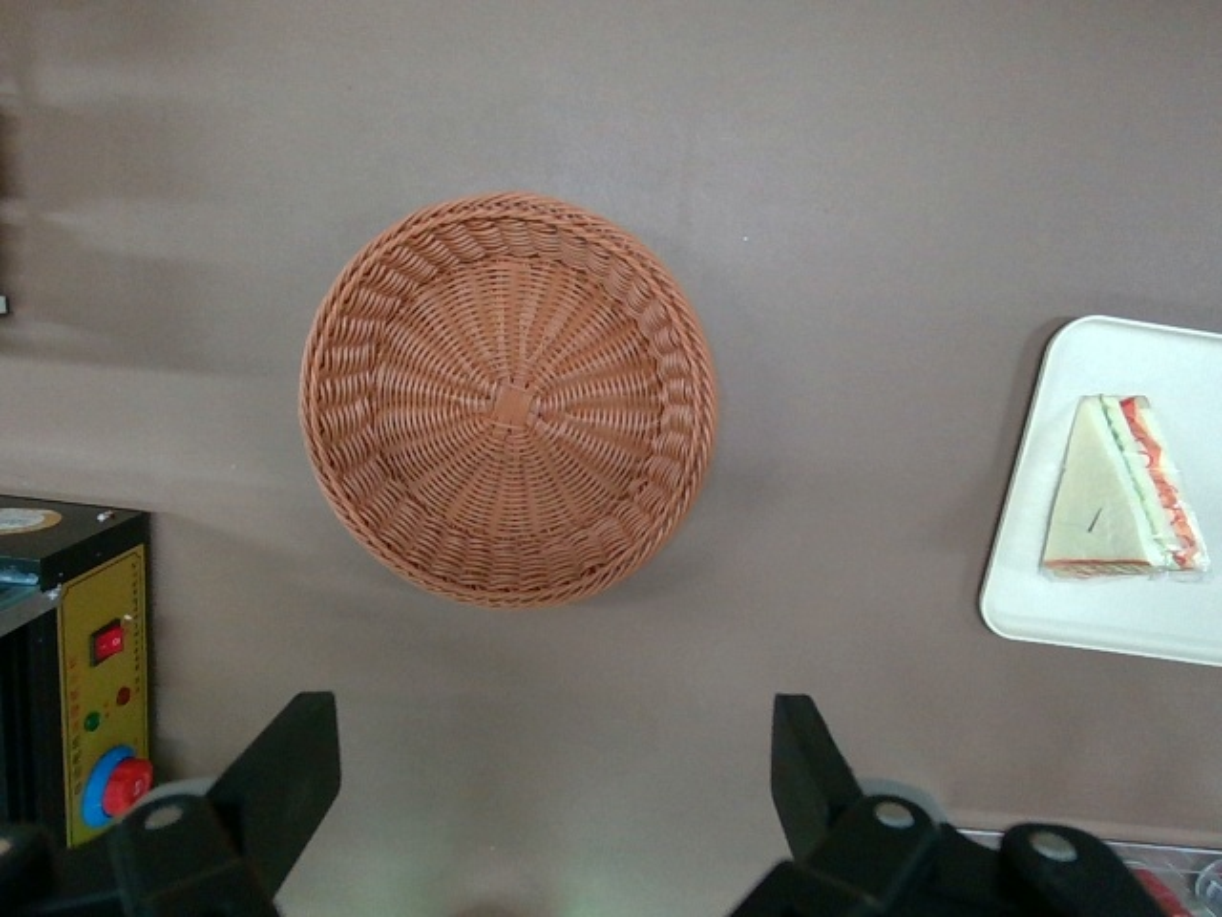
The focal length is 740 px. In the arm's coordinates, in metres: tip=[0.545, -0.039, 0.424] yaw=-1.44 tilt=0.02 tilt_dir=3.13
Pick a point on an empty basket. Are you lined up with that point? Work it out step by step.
Empty basket: at (510, 398)
Going straight down, the gripper lands at: (598, 437)
Gap right in the image ≈ -0.066 m
Gap up in the image ≈ 0.031 m
Image right, in the arm's axes = (cos(yaw), sin(yaw)) = (cos(-1.44), sin(-1.44)) = (0.130, -0.991)
Image up, in the arm's axes = (-sin(yaw), cos(yaw)) = (0.991, 0.130)
Move = gap right × image right + gap up × image up = -0.066 × (0.130, -0.991) + 0.031 × (0.991, 0.130) = (0.022, 0.069) m
New position = tip + move = (0.545, -0.039) + (0.022, 0.069) = (0.567, 0.030) m
Length of the move = √(0.022² + 0.069²) = 0.072 m
Lined up (within 0.02 m)? 0.072 ≥ 0.02, so no
